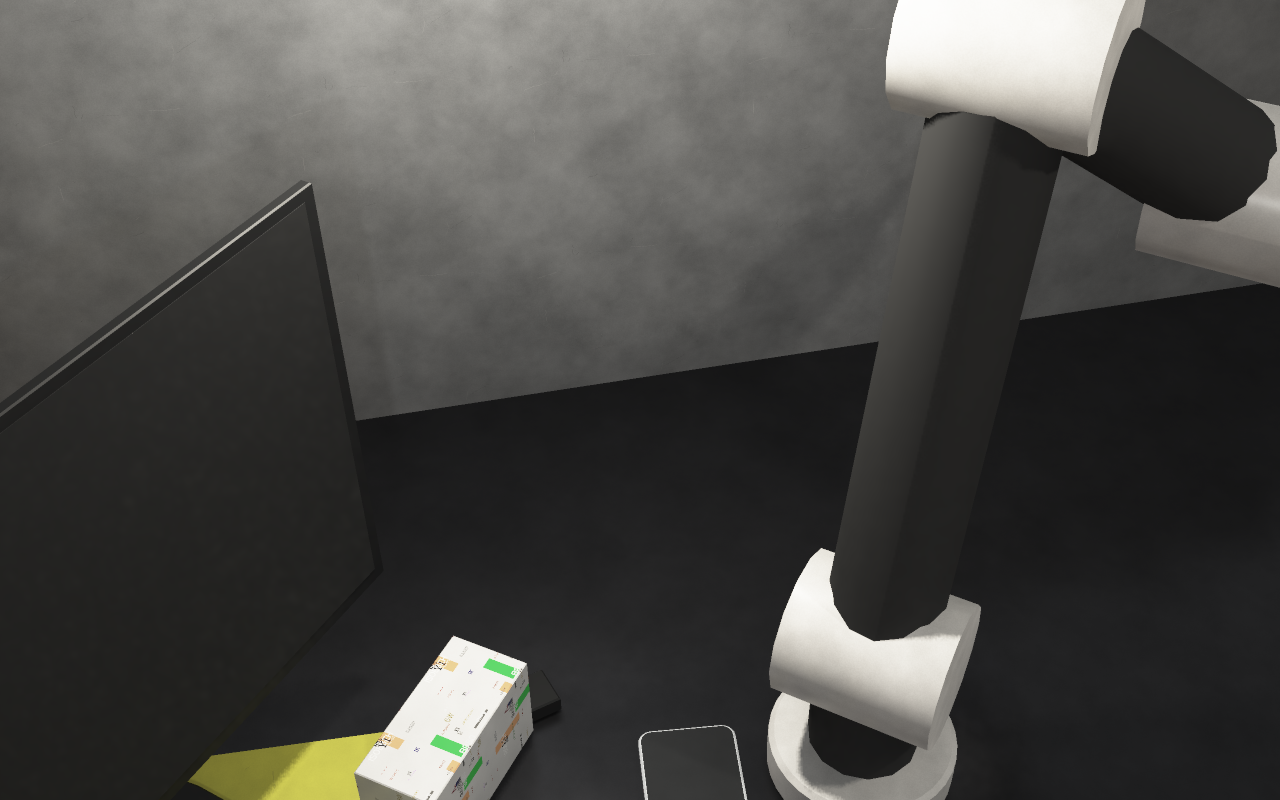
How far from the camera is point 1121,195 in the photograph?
1.410m

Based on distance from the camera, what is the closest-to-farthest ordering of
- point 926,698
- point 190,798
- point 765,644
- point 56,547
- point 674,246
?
point 56,547 < point 926,698 < point 190,798 < point 765,644 < point 674,246

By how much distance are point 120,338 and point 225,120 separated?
0.444 meters

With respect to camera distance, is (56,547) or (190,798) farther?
(190,798)

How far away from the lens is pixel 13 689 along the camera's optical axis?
2.528 feet

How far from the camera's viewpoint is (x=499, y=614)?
3.933 ft

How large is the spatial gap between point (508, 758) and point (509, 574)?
19.6 cm

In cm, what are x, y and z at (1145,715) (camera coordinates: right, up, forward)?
(38.7, -24.2, 111.6)

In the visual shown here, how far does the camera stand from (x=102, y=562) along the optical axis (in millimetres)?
800

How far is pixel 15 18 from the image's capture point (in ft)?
3.500

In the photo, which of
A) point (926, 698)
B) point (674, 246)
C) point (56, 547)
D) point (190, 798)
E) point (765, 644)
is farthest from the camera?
point (674, 246)

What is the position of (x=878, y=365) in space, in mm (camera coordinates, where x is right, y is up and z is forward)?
(147, 21, 897)

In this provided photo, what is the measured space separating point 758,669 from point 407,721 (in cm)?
29.0

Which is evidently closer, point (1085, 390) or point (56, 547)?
point (56, 547)

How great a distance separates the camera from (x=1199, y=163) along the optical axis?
2.702 ft

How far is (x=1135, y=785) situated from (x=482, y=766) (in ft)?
1.566

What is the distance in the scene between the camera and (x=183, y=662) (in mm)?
895

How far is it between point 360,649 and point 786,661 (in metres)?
0.379

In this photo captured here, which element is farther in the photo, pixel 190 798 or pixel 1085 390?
pixel 1085 390

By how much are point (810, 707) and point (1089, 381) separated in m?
0.534

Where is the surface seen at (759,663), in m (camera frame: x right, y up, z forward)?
(0.095, -0.209, 1.158)

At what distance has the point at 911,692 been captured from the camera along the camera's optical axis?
3.086 ft

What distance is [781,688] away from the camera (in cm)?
99.8
